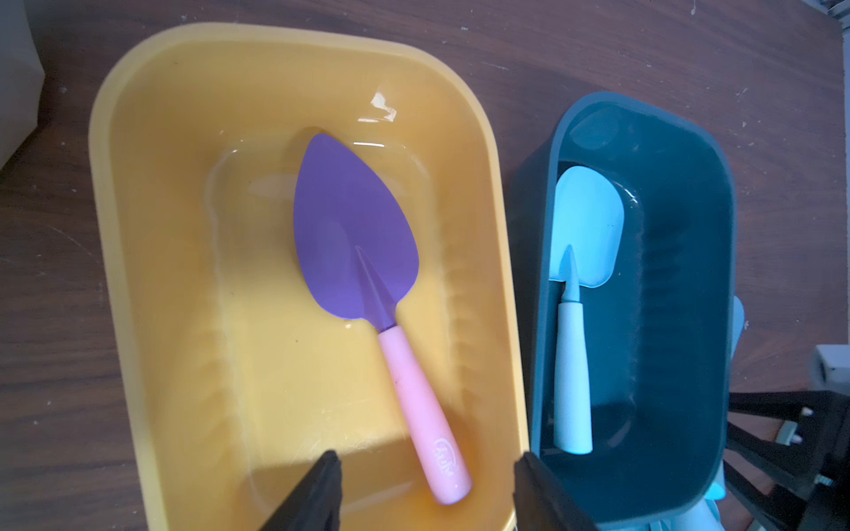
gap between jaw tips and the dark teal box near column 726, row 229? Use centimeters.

26.2 centimeters

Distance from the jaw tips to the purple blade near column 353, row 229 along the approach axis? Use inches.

4.5 inches

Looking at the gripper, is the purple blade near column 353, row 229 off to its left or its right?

left

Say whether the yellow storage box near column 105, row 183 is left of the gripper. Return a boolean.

true

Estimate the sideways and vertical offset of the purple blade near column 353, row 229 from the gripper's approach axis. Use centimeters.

left 4.3 centimeters and up 3.0 centimeters

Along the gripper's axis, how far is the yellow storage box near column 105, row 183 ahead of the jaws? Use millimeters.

45 millimeters

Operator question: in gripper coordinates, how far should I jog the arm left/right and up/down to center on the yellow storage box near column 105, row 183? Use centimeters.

left 11.2 centimeters and up 6.9 centimeters

